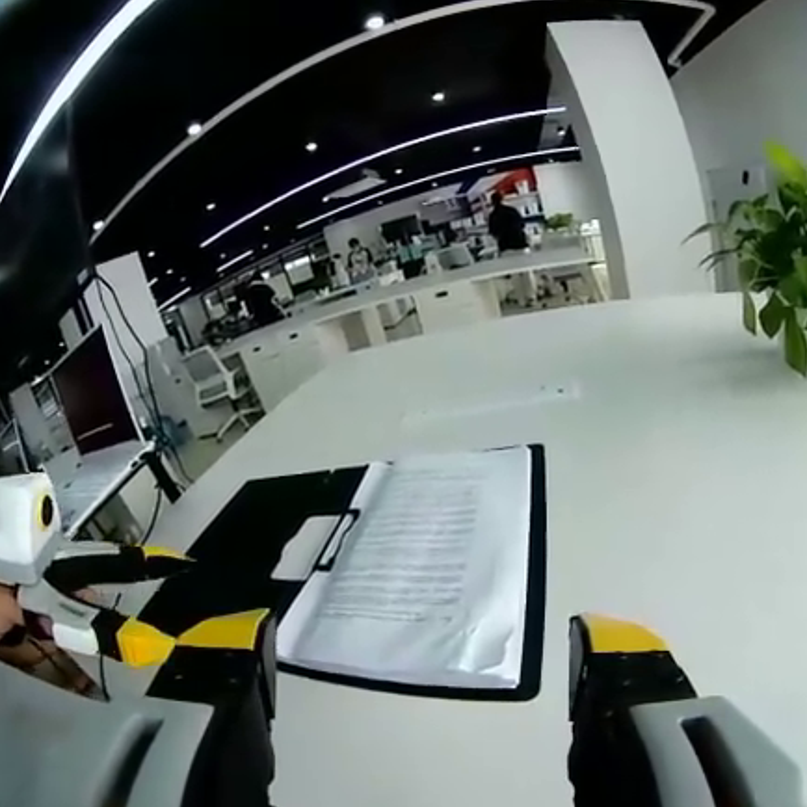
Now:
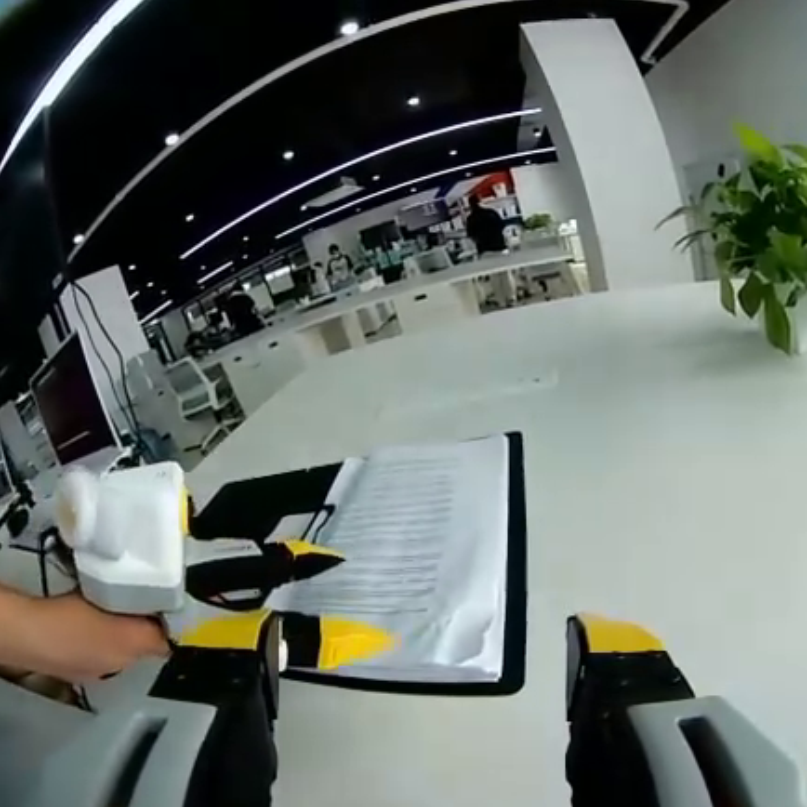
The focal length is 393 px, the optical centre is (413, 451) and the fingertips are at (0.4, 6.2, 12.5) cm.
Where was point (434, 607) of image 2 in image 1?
[458, 616]
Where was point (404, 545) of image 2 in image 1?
[430, 554]
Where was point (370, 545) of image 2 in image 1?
[397, 553]
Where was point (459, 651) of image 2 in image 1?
[482, 660]
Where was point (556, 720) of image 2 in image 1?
[560, 721]
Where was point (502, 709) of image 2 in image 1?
[519, 714]
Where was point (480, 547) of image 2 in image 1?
[503, 558]
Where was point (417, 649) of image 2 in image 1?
[441, 656]
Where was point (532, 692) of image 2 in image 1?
[545, 698]
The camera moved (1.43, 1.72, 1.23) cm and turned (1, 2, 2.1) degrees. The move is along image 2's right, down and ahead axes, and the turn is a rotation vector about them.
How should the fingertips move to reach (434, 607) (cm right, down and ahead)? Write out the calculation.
Same point in image 1: (458, 616)
Lens distortion: too large to triangulate
Depth by eye ≈ 26.8 cm
Right of the camera ≈ 1.5 cm
Down from the camera ≈ 11.3 cm
Offset = (right, down, depth) - fingertips = (1.5, 11.3, 26.8) - (0.4, 6.2, 12.5) = (1.1, 5.1, 14.3) cm
Between the fingers? no
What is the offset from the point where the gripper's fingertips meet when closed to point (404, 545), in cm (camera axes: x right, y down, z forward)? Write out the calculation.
Same point in image 1: (430, 554)
Lens distortion: small
Without the rotation = (430, 554) rotated by (-1, -2, -2.1) degrees = (420, 561)
Shift in x = 420 - 404 = 16 px
Pixels from centre = 420 - 413 = 7 px
Depth = (focal length · move right - pixels from centre · move ahead) / shift = (393 · 1.43 - 7 · 1.23) / 16 = (561.99 - 8.61) / 16 = 553.38 / 16 = 34.6 cm
Right of the camera ≈ -0.8 cm
Down from the camera ≈ 8.5 cm
Offset = (right, down, depth) - fingertips = (-0.8, 8.5, 34.6) - (0.4, 6.2, 12.5) = (-1.2, 2.3, 22.1) cm
Between the fingers? no
